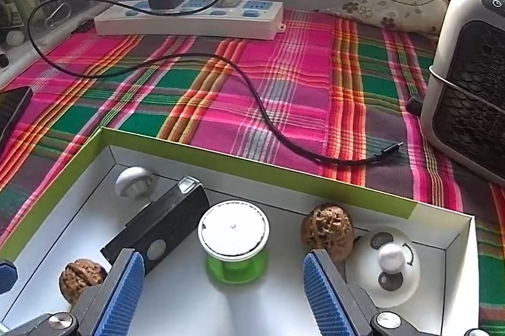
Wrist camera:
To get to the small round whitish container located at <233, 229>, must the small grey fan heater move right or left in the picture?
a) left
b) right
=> a)
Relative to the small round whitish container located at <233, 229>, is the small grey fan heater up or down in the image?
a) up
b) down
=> a)
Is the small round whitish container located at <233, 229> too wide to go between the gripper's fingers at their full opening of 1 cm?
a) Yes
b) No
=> a)
